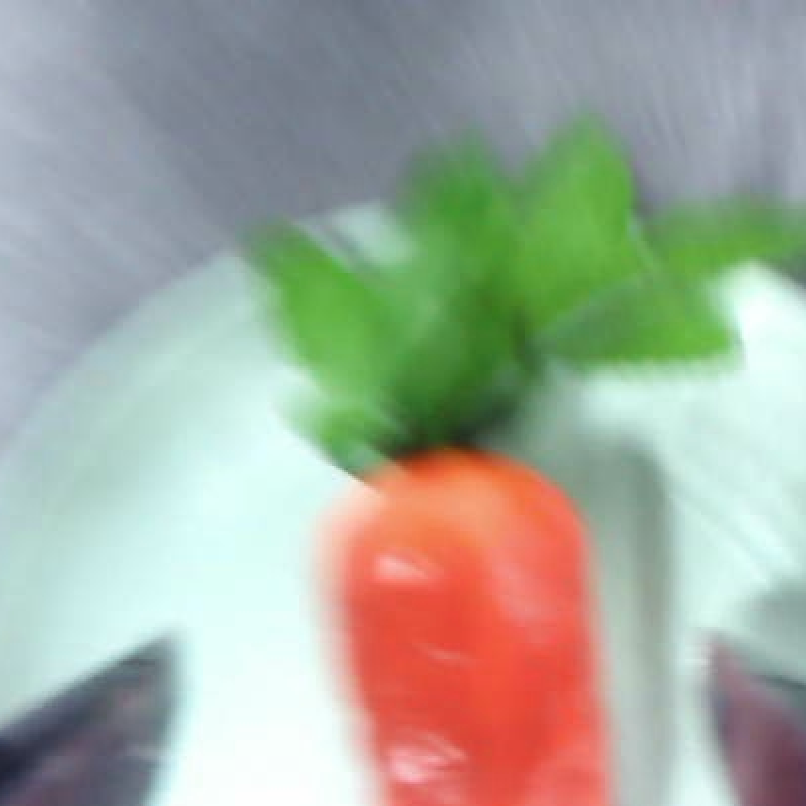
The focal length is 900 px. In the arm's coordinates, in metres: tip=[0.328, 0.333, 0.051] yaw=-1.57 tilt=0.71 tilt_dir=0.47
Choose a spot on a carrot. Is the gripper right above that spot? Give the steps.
Carrot: at (533, 272)
Where the gripper would land: (443, 654)
Error right in the picture ≈ 0.018 m
Error up in the picture ≈ 0.054 m
Picture right, in the arm's axes = (cos(yaw), sin(yaw)) = (cos(-1.57), sin(-1.57)) = (0.001, -1.000)
Picture up, in the arm's axes = (-sin(yaw), cos(yaw)) = (1.000, 0.001)
Move = error right · picture right + error up · picture up = 0.018 · (0.001, -1.000) + 0.054 · (1.000, 0.001) = (0.054, -0.018) m
New position = tip + move = (0.328, 0.333) + (0.054, -0.018) = (0.382, 0.315) m
Distance to move = √(0.054² + (-0.018)²) = 0.057 m
Lined up (within 0.02 m)? 0.057 ≥ 0.02, so no
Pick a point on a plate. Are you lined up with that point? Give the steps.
Plate: at (792, 503)
Where the gripper would land: (443, 654)
Error right in the picture ≈ 0.050 m
Error up in the picture ≈ 0.026 m
Picture right, in the arm's axes = (cos(yaw), sin(yaw)) = (cos(-1.57), sin(-1.57)) = (0.001, -1.000)
Picture up, in the arm's axes = (-sin(yaw), cos(yaw)) = (1.000, 0.001)
Move = error right · picture right + error up · picture up = 0.050 · (0.001, -1.000) + 0.026 · (1.000, 0.001) = (0.026, -0.050) m
New position = tip + move = (0.328, 0.333) + (0.026, -0.050) = (0.354, 0.283) m
Distance to move = √(0.026² + (-0.050)²) = 0.056 m
Lined up (within 0.02 m)? 0.056 ≥ 0.02, so no
